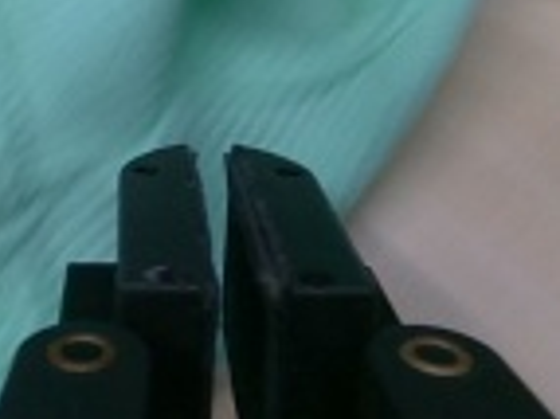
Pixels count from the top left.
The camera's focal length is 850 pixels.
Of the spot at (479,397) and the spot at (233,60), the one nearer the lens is the spot at (479,397).
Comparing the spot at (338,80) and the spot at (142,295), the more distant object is the spot at (338,80).
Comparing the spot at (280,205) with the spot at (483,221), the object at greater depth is the spot at (483,221).
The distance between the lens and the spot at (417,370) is 3 in.
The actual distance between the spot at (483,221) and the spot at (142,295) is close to 3 in.
